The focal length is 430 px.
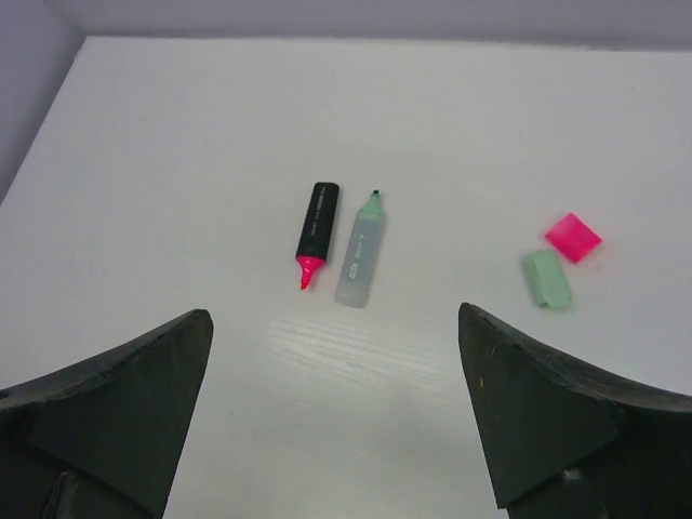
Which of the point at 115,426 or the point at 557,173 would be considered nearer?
the point at 115,426

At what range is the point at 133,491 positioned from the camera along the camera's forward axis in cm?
9.6

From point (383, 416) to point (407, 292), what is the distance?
96mm

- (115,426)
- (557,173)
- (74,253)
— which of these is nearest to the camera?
(115,426)

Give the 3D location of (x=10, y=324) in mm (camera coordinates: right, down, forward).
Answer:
(-355, 66, 444)

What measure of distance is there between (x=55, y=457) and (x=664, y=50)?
452mm

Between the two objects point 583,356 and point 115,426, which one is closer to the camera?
point 115,426

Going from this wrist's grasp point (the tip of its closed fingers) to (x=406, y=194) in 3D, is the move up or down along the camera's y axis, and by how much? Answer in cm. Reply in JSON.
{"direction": "up", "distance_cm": 7.7}

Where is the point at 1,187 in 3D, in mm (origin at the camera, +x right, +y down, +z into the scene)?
(-425, -92, 518)

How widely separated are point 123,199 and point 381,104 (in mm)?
287

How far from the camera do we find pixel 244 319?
37.1 cm

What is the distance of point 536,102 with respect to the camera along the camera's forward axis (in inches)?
14.04

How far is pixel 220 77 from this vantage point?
467 mm

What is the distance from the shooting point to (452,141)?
36.7cm

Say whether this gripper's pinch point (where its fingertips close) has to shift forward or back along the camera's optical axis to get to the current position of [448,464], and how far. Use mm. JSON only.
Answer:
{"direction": "forward", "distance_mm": 145}

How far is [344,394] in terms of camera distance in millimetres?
329

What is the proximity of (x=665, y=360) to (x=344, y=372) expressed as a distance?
22.0cm

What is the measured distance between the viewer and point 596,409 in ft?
0.217

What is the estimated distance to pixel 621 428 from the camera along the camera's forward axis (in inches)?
2.37

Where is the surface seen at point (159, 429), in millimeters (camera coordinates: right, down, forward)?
(-48, 43, 109)

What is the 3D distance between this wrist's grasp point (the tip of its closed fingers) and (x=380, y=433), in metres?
0.197

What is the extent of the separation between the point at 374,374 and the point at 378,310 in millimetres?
49

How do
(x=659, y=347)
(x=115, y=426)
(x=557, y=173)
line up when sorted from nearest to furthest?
(x=115, y=426)
(x=659, y=347)
(x=557, y=173)

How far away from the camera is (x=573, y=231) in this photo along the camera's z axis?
1.004 ft

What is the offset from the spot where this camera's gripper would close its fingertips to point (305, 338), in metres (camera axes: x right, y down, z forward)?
(-0.030, 0.043, 0.201)

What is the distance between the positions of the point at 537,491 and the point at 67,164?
0.569 metres

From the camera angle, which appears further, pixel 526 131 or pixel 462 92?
pixel 462 92
